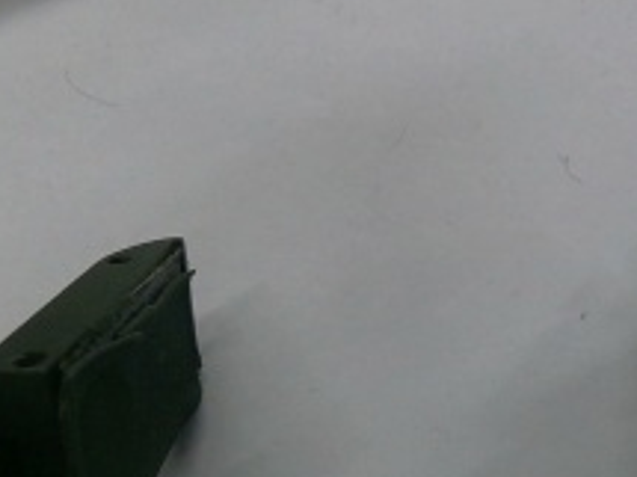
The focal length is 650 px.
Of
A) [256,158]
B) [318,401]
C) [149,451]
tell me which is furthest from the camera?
[256,158]

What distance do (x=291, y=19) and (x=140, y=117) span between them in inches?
1.53

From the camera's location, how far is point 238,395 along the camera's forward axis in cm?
10.4

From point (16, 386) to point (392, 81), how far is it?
0.094 metres

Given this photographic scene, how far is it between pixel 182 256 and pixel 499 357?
0.052 m

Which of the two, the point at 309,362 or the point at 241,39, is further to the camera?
the point at 241,39

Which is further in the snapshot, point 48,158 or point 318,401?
point 48,158

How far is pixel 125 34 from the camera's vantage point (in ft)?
0.484

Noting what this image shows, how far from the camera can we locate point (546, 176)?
0.119 metres

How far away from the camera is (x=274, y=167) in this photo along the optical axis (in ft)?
0.414

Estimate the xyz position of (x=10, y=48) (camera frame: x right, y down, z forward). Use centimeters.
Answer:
(-6.4, -4.0, 14.8)

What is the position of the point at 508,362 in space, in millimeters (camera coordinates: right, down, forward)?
(31, 20, 102)

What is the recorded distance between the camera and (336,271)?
0.114 metres

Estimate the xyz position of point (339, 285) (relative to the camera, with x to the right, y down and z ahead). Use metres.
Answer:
(0.004, 0.008, 0.112)

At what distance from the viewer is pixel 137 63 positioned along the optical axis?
14.3 cm

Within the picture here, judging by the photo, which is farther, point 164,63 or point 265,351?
point 164,63

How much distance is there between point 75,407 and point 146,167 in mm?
71

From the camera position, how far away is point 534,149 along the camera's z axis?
122 mm

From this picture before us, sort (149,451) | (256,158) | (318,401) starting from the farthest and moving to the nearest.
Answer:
(256,158)
(318,401)
(149,451)

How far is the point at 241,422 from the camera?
0.335 ft

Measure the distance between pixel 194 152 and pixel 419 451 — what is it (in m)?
0.071

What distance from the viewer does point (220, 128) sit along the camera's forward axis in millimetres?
132
